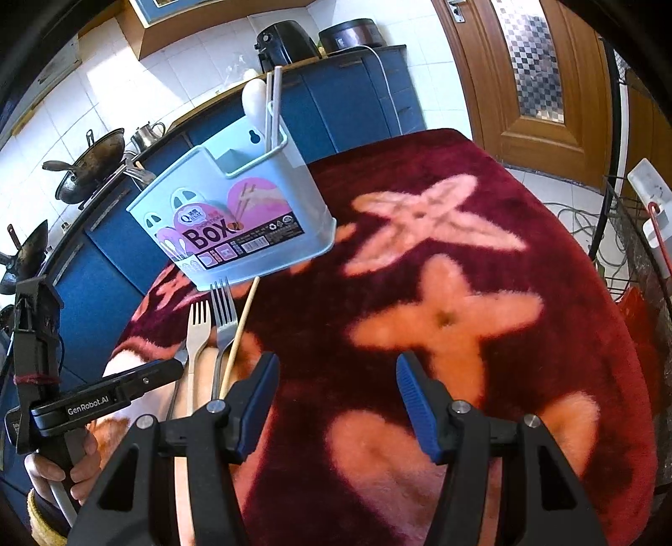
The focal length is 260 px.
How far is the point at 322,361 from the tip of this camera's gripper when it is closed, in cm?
2.3

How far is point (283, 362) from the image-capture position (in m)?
0.161

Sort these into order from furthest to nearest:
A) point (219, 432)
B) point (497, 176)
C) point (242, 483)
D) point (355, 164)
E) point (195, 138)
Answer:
1. point (195, 138)
2. point (355, 164)
3. point (497, 176)
4. point (242, 483)
5. point (219, 432)

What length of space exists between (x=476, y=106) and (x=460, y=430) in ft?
5.023

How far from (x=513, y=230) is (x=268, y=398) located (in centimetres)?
19.6

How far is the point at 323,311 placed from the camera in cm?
17.7

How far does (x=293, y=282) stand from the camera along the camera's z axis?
0.702 ft

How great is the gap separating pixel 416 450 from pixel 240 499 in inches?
4.11

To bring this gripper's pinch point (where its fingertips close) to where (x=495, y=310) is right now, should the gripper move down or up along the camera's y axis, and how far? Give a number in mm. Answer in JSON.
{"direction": "up", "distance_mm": 26}

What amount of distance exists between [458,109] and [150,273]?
1607 millimetres

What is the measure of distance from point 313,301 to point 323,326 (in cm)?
2.6

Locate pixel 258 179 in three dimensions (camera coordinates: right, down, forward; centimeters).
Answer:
(-6.1, -8.7, 18.0)

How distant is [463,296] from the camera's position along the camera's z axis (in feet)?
0.457

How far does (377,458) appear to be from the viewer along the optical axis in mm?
102

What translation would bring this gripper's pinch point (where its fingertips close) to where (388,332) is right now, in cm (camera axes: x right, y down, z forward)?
(2.9, -1.3, 1.6)

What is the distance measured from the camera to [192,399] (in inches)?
6.33

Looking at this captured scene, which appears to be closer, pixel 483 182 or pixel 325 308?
pixel 325 308

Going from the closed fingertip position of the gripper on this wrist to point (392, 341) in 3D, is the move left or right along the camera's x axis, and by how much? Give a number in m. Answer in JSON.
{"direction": "right", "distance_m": 0.030}

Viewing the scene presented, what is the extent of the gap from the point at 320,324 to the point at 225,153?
0.192 meters

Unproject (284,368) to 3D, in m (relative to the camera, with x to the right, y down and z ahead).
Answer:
(-0.033, 0.049, 0.157)

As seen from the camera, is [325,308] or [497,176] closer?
[325,308]

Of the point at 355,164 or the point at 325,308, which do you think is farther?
the point at 355,164

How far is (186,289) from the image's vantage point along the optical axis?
1.011 ft

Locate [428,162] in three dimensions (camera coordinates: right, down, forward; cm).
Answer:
(11.6, -16.3, 28.1)

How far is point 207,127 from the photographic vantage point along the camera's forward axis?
55.8 cm

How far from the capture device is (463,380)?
11.0 centimetres

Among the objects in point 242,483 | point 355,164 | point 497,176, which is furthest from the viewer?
point 355,164
